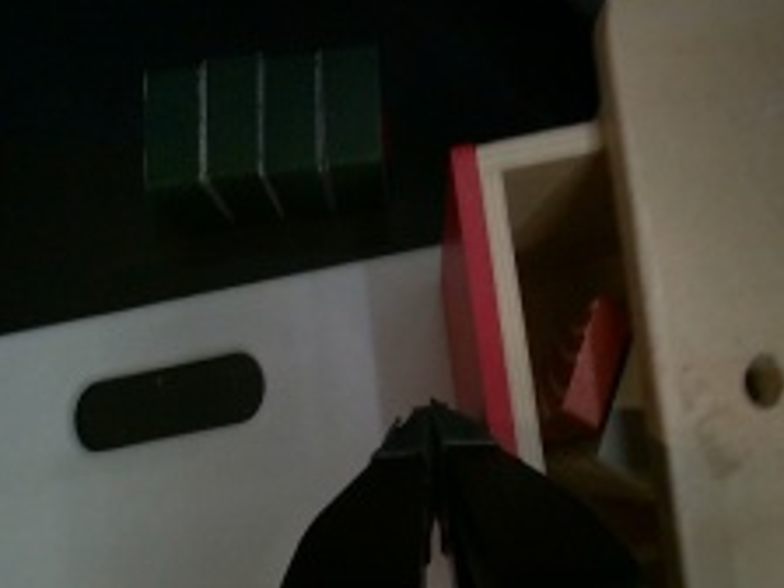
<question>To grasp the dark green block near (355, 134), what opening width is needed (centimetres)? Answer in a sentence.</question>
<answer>Width-wise, the dark green block near (355, 134) comes in at 2.0 cm.</answer>
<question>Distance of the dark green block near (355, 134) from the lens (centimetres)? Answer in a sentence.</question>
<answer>The distance between the lens and the dark green block near (355, 134) is 20.6 cm.</answer>
